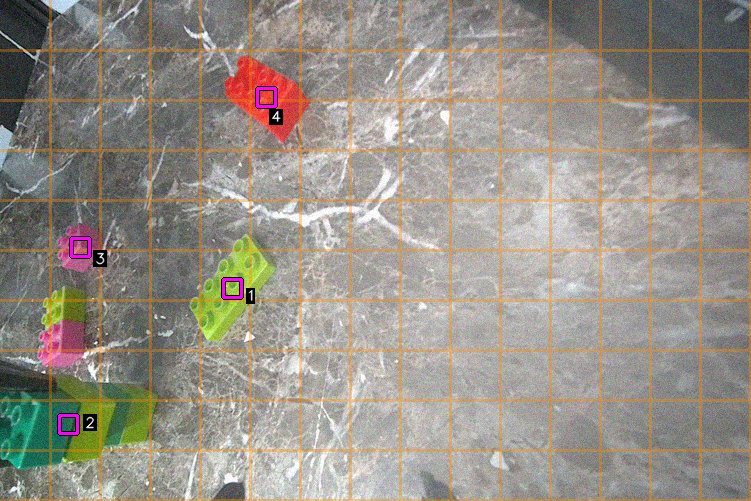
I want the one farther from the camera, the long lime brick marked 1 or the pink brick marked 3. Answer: the pink brick
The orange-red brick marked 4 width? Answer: 0.033 metres
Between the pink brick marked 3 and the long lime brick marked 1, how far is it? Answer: 0.210 metres
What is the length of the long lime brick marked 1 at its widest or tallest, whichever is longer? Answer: 0.063 metres
